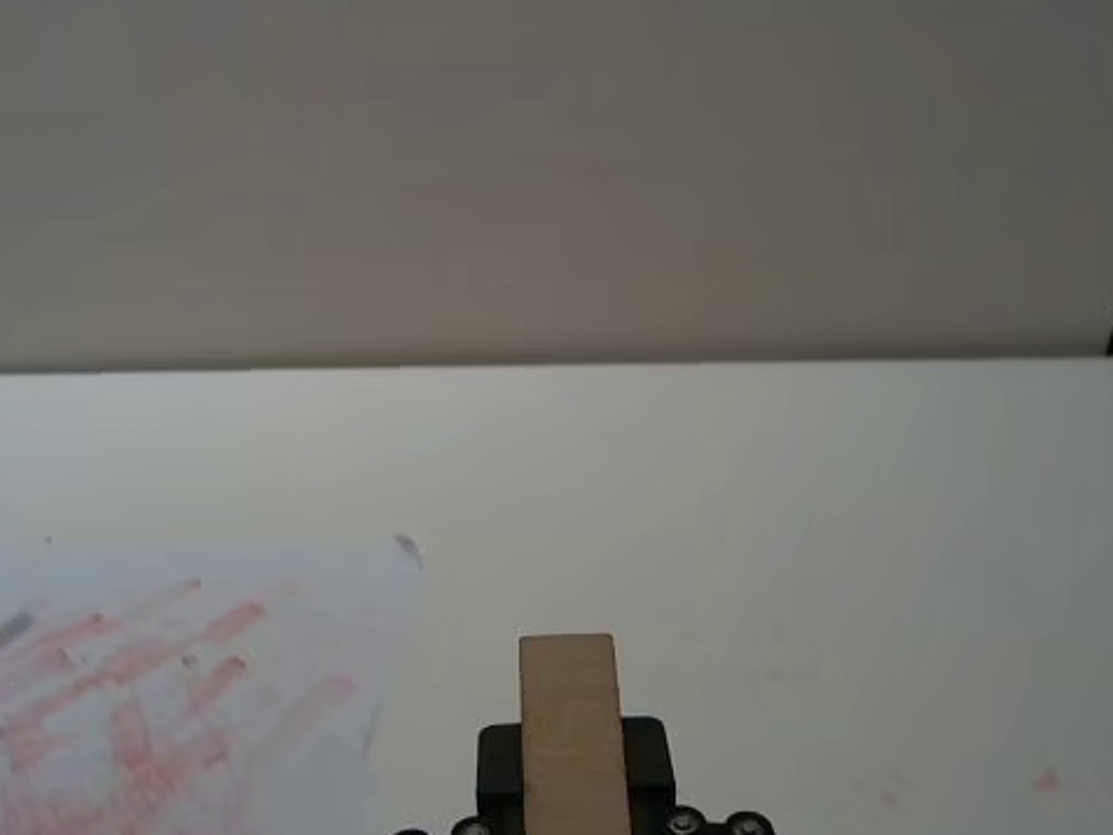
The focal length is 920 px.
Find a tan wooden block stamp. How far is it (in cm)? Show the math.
Pixel: (571, 770)
Edge pixels: (524, 783), (624, 776)
Span in the image = sqrt((624 - 524)**2 + (783 - 776)**2) = 100 px
Physical span ~ 1.6 cm
Depth = focal length * physical span / span in the image = 920 * 1.6 / 100 = 14.7 cm
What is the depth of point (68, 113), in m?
0.42
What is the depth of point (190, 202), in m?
0.44
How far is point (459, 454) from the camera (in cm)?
40.4
